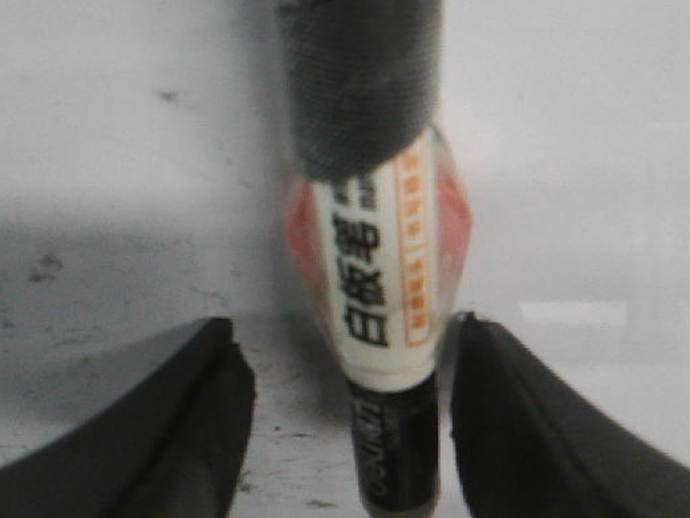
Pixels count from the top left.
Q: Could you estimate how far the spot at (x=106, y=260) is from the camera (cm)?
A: 11.6 centimetres, roughly.
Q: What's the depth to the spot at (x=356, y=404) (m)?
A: Estimated at 0.102 metres.
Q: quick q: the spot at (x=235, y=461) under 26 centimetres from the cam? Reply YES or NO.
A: YES
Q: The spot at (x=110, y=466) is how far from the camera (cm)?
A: The depth is 7.5 centimetres.
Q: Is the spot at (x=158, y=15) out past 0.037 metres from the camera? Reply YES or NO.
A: YES
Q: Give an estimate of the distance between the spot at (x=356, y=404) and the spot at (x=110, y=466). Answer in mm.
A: About 39 millimetres.
